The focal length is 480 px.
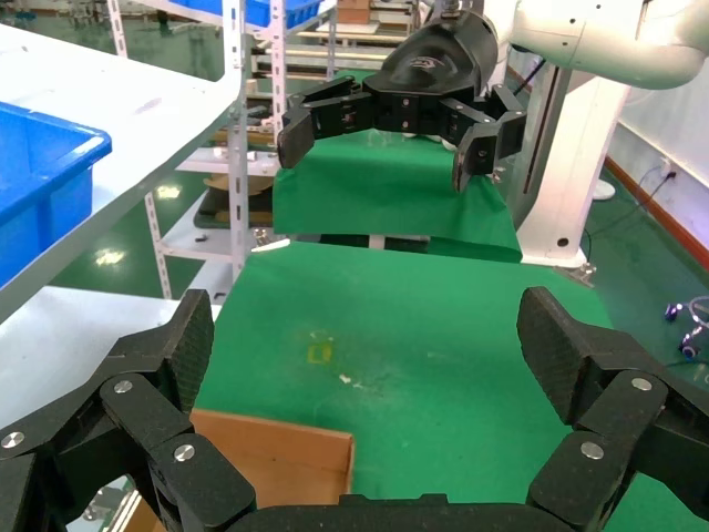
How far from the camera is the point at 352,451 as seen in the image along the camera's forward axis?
0.505 meters

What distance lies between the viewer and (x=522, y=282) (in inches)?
36.00

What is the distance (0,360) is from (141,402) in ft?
2.986

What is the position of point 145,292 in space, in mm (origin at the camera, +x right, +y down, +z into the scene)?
(-991, 124, 2235)

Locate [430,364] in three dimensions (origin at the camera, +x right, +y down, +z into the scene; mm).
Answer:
(109, 142, 703)

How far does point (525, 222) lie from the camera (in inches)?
97.56

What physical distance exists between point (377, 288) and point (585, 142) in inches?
70.78

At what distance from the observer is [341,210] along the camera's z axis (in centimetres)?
162.9

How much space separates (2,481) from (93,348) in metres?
0.869

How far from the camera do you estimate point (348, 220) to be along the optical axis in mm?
1650

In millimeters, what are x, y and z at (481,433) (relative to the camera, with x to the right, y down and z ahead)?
(156, 208, 601)

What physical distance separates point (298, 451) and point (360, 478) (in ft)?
0.247

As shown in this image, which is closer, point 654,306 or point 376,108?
point 376,108

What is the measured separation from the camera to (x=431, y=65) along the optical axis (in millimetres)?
356

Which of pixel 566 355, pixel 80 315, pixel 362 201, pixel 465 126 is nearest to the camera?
pixel 566 355

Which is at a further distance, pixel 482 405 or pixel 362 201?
pixel 362 201

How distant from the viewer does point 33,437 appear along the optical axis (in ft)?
0.287

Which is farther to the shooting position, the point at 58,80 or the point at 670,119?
the point at 670,119

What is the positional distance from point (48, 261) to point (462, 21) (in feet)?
1.199

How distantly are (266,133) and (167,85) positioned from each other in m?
1.049

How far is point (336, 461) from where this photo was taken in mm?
528

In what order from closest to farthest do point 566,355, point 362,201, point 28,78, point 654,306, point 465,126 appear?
point 566,355 < point 465,126 < point 28,78 < point 362,201 < point 654,306

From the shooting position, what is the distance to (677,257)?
3.297 m
